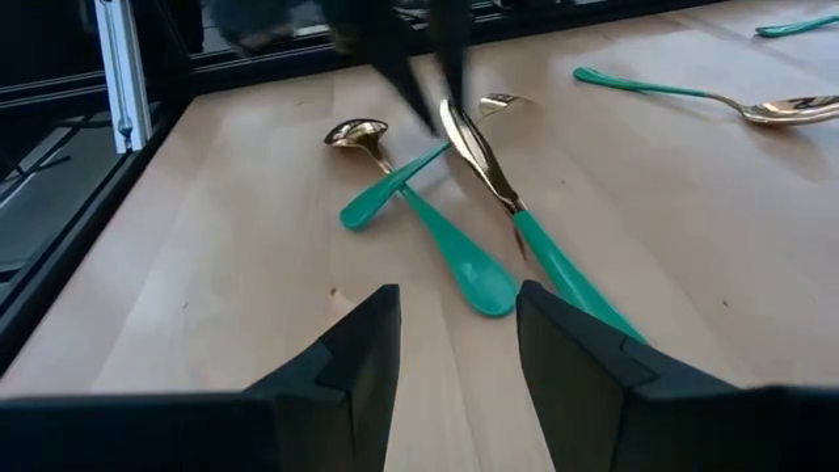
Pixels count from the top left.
<question>Does the direction the gripper faces take it within 1.5 inches of the spoon located at 395,185? Return JSON.</question>
<answer>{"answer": true}</answer>
<question>13 inches forward along the gripper axis — would that still leave it short of the spoon located at 395,185? Return JSON.</question>
<answer>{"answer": false}</answer>
